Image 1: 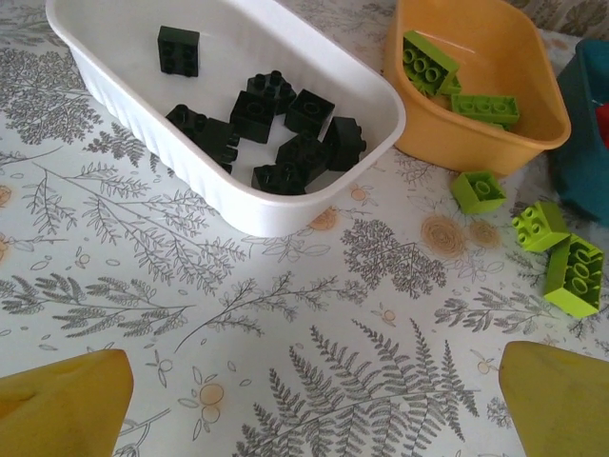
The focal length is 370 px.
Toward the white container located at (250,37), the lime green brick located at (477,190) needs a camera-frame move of 20 centimetres left, 14 centimetres up and 3 centimetres forward.
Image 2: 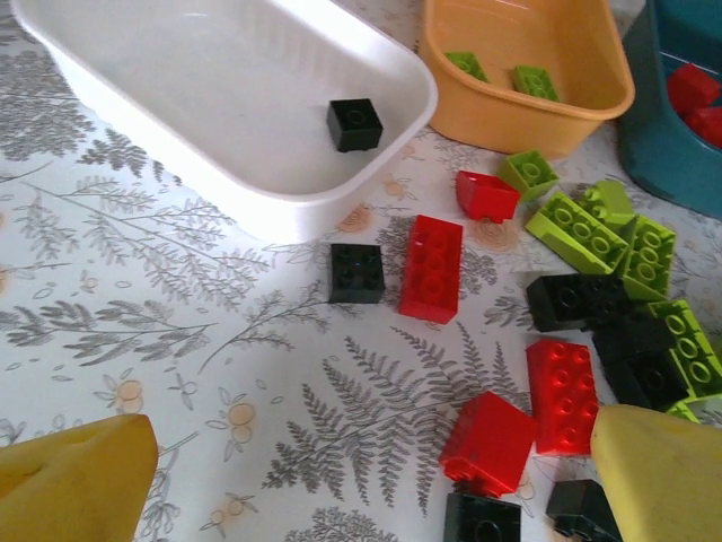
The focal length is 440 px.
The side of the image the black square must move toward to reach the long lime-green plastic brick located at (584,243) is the right.
